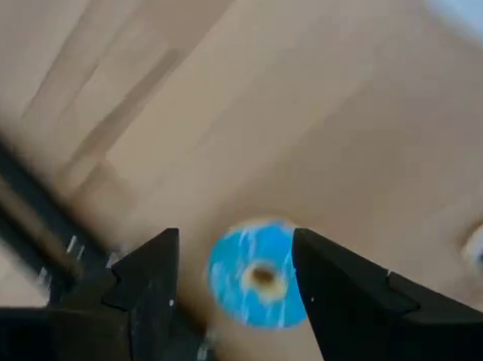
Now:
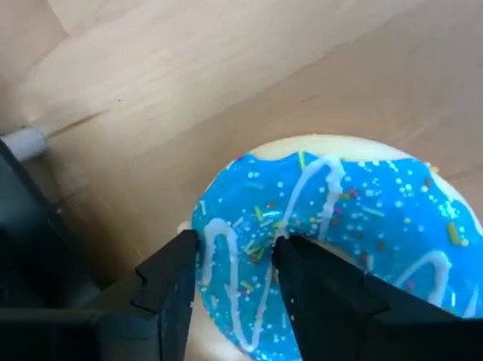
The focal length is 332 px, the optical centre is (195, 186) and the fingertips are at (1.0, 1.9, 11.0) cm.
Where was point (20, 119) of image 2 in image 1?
[119, 244]
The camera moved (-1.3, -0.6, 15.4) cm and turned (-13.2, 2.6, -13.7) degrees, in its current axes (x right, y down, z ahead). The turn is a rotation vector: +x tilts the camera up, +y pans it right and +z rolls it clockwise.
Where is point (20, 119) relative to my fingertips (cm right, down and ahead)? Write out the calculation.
Match in image 1: (119, 244)
Lens distortion: small
Corrected for the turn = (119, 244) rotated by (13.2, -2.6, 13.7) degrees = (101, 146)
Shift in x = 101 - 20 = 81 px
Pixels from centre = 101 - 195 = -94 px
Depth = (focal length × move right - pixels from centre × move ahead) / shift = (332 × (-1.3) - (-94) × 15.4) / 81 = (-431.6 - (-1447.6)) / 81 = 1016 / 81 = 12.5 cm
Right of the camera = (x - centre x) × depth / focal length = (20 - 195) × 12.5 / 332 = -6.6 cm
Down from the camera = (y - centre y) × depth / focal length = (119 - 186) × 12.5 / 332 = -2.5 cm
Offset = (right, down, depth) - fingertips = (-6.6, -2.5, 12.5) - (1.0, 1.9, 11.0) = (-7.6, -4.4, 1.5) cm
Between the fingers? no
